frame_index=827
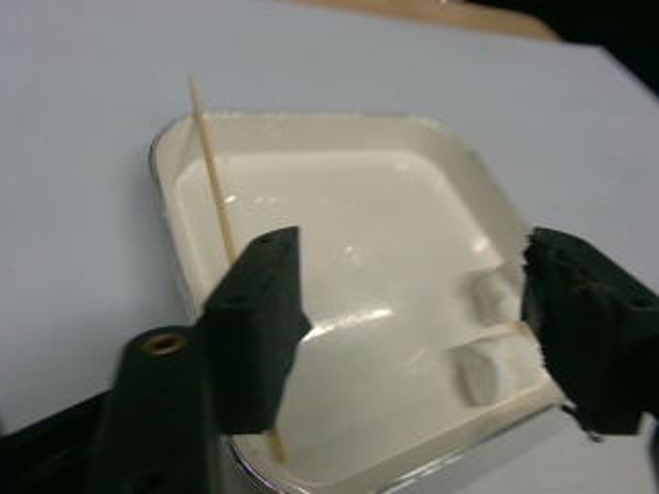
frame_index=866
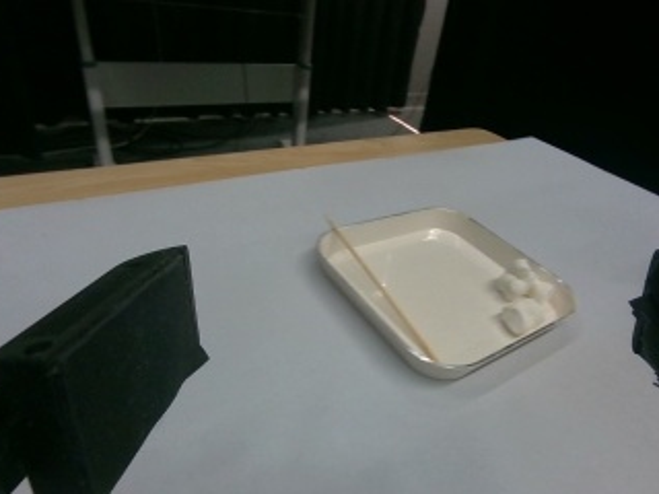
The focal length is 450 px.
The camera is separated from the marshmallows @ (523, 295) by 323 mm.
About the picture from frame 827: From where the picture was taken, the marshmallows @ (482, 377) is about 160 mm away.
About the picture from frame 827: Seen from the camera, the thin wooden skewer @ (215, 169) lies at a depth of 190 mm.
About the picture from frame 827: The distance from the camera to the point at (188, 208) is 175 mm.
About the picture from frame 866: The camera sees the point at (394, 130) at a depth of 2423 mm.
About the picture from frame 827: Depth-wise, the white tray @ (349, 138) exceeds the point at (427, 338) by 50 mm.
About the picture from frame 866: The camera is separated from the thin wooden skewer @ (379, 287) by 315 mm.
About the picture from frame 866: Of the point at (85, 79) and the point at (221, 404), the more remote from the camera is the point at (85, 79).
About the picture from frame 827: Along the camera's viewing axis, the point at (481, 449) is 148 mm out.
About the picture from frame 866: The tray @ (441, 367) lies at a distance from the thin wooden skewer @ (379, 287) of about 89 mm.
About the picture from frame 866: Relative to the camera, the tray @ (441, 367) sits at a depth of 239 mm.
